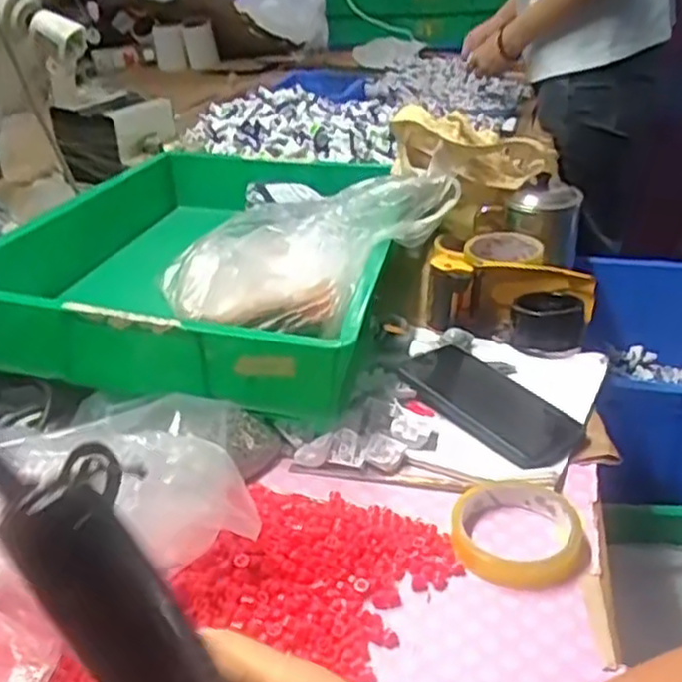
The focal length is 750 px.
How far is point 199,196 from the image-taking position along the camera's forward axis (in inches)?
47.99

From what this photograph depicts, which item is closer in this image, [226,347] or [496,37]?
[226,347]

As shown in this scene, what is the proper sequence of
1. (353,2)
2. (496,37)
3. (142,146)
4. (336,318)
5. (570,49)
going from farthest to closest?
(353,2)
(496,37)
(570,49)
(142,146)
(336,318)

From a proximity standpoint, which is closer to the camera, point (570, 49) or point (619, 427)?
point (619, 427)

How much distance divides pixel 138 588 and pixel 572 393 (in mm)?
581

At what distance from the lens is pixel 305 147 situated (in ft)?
4.294

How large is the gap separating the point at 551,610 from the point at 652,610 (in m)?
0.498

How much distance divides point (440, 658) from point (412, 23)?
8.771 feet

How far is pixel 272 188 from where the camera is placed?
3.521 feet

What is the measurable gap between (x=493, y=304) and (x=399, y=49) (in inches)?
83.99

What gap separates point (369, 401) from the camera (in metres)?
0.658

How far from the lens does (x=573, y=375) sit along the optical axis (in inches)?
29.43

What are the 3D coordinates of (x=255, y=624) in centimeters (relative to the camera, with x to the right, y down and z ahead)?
(-5.3, 17.4, 45.3)

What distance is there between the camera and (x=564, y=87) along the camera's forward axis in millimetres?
1689

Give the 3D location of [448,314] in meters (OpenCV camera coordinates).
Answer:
(0.114, -0.028, 0.796)

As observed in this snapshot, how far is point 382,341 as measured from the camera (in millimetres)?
778

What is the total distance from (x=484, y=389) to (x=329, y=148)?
0.722 meters

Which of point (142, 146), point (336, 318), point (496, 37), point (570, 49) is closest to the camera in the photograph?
point (336, 318)

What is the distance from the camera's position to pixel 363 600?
483 millimetres

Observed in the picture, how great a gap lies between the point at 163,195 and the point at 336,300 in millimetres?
556

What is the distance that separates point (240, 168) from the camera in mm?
1192

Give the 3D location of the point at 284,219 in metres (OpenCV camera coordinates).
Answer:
(-0.070, -0.151, 0.950)

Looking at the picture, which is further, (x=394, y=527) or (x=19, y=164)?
(x=19, y=164)
